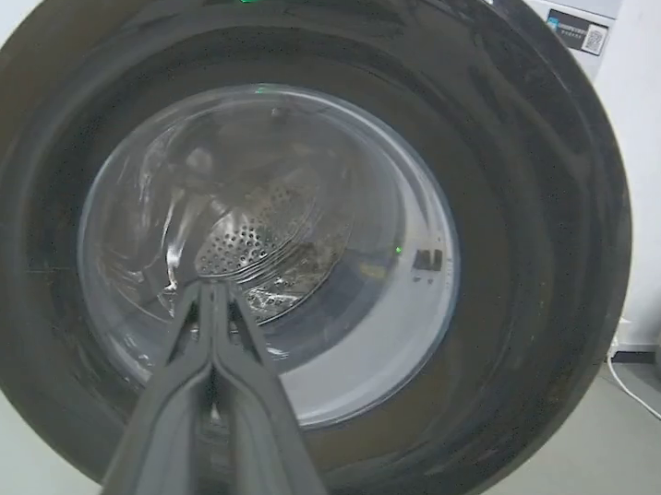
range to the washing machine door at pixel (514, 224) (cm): 36.8
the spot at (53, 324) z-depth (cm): 35.7
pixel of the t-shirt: can't see any t-shirt
